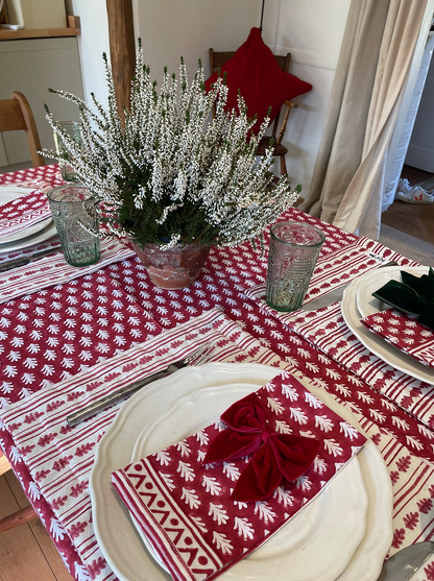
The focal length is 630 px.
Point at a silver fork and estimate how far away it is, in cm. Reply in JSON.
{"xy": [139, 384], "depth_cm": 68.7}
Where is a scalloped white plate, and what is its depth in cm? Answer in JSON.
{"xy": [305, 531], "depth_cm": 55.2}
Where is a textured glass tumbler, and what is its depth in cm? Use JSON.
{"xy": [291, 264], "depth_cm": 78.1}
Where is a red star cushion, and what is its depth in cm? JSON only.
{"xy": [259, 79], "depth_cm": 216.3}
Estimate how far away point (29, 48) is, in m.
2.229
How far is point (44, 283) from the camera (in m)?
0.852
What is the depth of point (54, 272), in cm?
87.7
